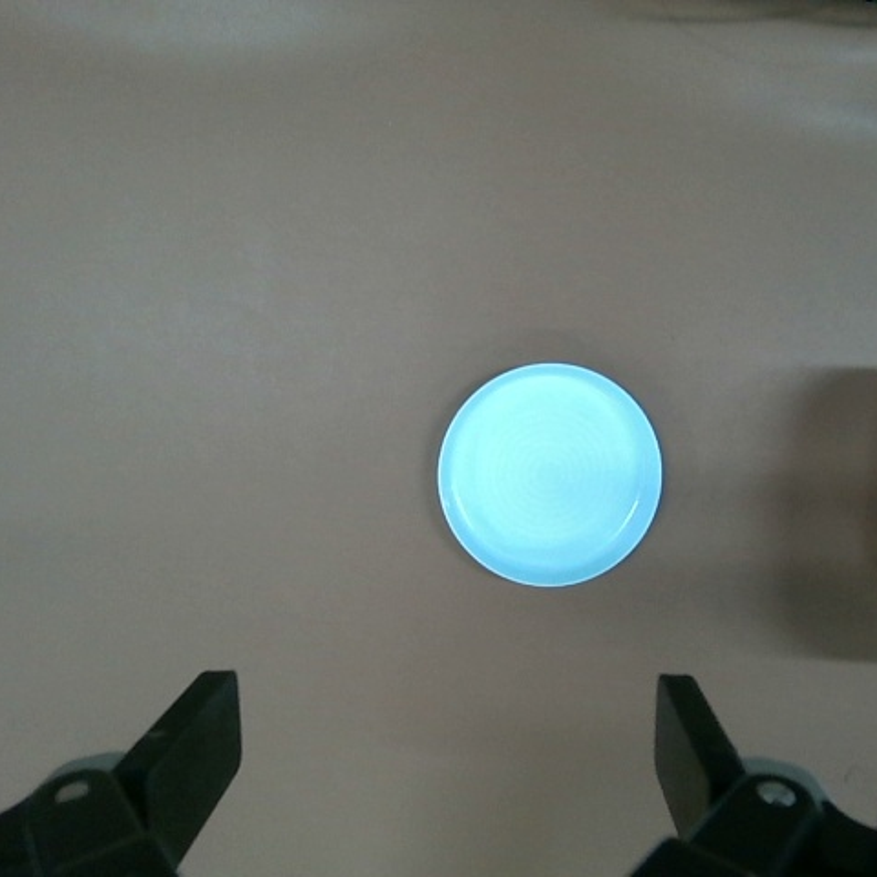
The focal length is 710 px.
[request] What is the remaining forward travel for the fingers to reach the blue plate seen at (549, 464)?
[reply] The blue plate seen at (549, 464) is 439 mm ahead.
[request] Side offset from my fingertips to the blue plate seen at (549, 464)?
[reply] Roughly 58 mm to the right for the blue plate seen at (549, 464).
